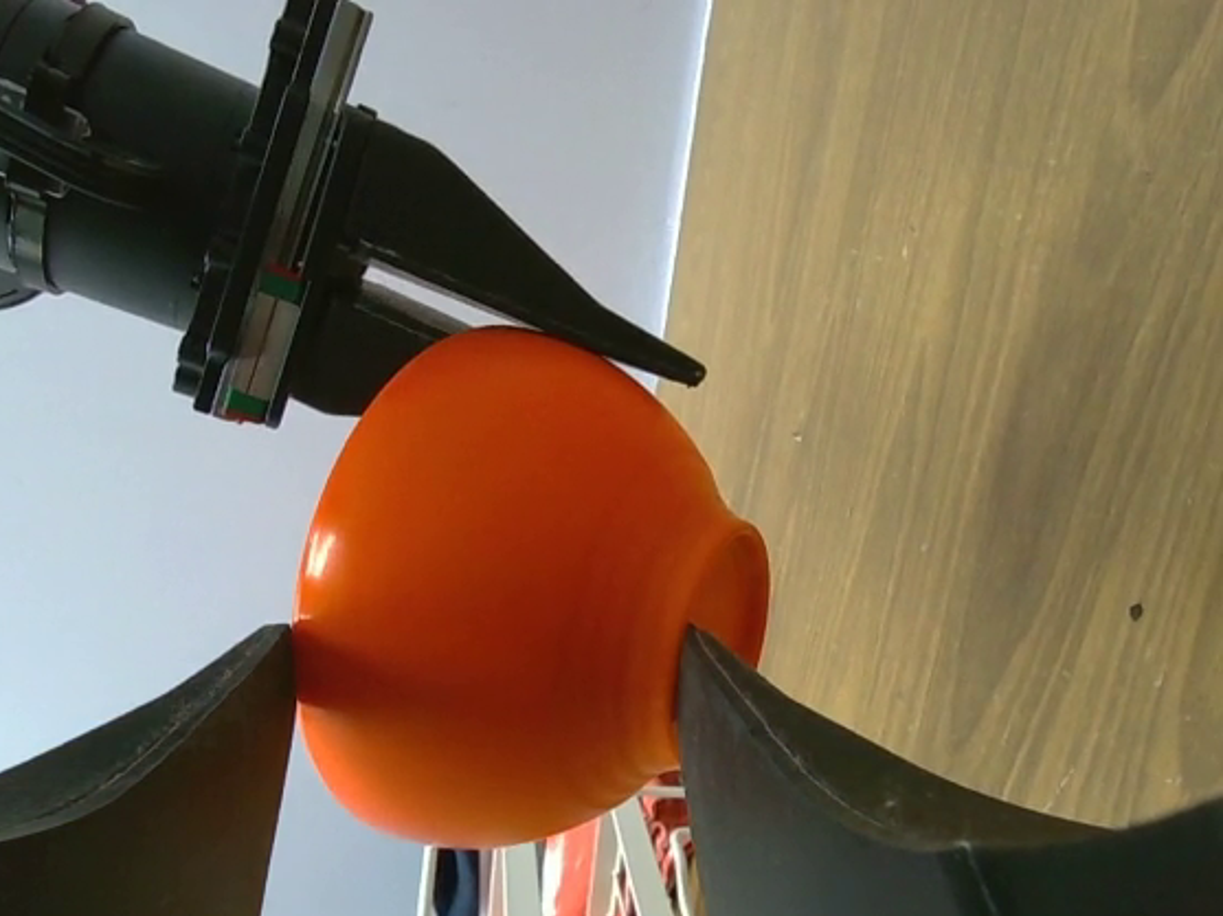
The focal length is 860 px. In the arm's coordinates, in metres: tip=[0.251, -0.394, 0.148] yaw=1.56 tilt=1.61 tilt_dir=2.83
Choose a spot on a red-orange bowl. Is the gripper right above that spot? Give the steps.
Red-orange bowl: pixel (521, 572)
Where the gripper would land: (1185, 714)
Error right in the image ≈ 0.017 m (measured in the arm's xy plane; from this camera angle, the point appears left of the landing spot)
Error up in the image ≈ -0.002 m
Image right, in the arm's axes = (cos(yaw), sin(yaw)) = (cos(1.56), sin(1.56)) = (0.011, 1.000)
Image up, in the arm's axes = (-sin(yaw), cos(yaw)) = (-1.000, 0.011)
Move = error right × image right + error up × image up = 0.017 × (0.011, 1.000) + (-0.002) × (-1.000, 0.011) = (0.002, 0.017) m
Target = tip + move = (0.251, -0.394) + (0.002, 0.017) = (0.253, -0.377) m
Length of the move = √(0.002² + 0.017²) = 0.017 m
Lined up (within 0.02 m)? 0.017 < 0.02, so yes
